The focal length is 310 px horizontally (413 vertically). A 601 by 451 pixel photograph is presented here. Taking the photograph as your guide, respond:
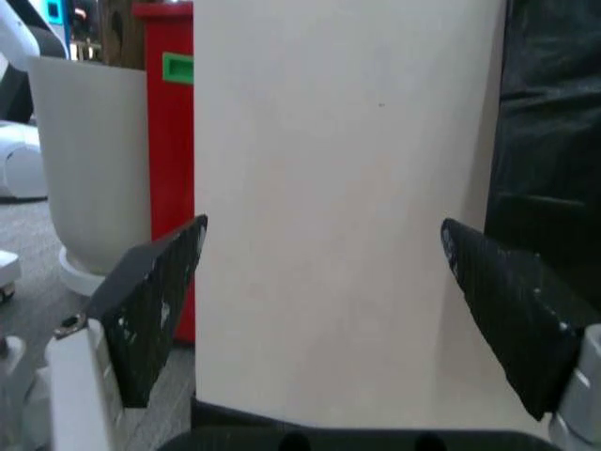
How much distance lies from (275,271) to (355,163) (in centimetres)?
18.1

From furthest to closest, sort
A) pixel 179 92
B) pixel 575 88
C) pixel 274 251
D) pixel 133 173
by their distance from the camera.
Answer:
1. pixel 133 173
2. pixel 179 92
3. pixel 274 251
4. pixel 575 88

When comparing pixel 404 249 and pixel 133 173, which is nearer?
pixel 404 249

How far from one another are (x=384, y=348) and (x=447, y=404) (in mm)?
129

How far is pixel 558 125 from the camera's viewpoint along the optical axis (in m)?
0.326

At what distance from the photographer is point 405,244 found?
17.91 inches

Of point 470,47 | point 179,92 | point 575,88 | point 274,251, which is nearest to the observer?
point 575,88

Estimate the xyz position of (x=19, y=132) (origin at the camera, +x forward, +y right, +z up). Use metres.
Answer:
(1.469, -1.377, 0.353)

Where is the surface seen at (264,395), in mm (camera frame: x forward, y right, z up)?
(556, -65, -230)

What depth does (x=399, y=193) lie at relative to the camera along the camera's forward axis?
44.0 centimetres

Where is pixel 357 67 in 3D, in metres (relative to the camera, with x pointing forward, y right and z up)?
(0.413, 0.078, 0.164)

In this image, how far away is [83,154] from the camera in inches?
28.43

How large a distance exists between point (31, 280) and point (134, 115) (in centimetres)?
65.8

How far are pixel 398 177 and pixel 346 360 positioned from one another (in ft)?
0.798

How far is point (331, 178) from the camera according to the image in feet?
1.481

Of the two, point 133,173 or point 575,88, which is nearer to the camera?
point 575,88

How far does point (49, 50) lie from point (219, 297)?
1.416 m

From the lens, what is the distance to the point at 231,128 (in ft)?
1.508

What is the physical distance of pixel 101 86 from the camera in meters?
0.690

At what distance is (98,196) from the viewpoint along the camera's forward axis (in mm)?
753

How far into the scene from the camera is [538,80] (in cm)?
33.7

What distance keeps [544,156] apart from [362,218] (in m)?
0.220
